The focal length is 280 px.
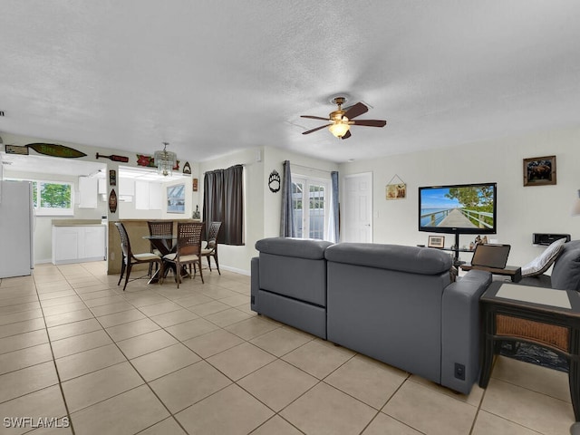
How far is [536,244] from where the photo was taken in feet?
13.6

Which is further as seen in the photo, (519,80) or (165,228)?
(165,228)

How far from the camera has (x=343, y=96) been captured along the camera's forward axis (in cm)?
293

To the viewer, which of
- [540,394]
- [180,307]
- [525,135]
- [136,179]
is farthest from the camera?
[136,179]

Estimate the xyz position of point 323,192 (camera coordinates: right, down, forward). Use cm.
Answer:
(79, -58, 650)

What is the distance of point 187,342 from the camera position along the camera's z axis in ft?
7.67

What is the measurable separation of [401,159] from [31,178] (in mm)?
8584

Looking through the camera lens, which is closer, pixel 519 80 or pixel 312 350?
pixel 312 350

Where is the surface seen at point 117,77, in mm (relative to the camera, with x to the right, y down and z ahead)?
(-1568, -1271, 2533)

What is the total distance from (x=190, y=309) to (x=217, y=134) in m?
2.61

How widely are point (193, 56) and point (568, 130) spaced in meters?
5.00

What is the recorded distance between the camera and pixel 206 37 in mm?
1997

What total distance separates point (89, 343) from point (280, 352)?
5.21 feet

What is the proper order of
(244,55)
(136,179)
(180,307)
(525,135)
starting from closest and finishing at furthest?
(244,55) < (180,307) < (525,135) < (136,179)

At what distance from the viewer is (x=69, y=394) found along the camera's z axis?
165 cm

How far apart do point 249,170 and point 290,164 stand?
83 cm

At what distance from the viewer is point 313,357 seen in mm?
2086

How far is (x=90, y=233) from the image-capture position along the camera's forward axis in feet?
21.7

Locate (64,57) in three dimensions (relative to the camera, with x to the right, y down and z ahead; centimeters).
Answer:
(-178, -127, 221)

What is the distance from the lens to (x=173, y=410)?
152 centimetres

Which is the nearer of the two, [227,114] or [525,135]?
[227,114]

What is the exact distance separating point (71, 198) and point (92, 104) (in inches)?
214

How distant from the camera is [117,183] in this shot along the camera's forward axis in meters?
5.31
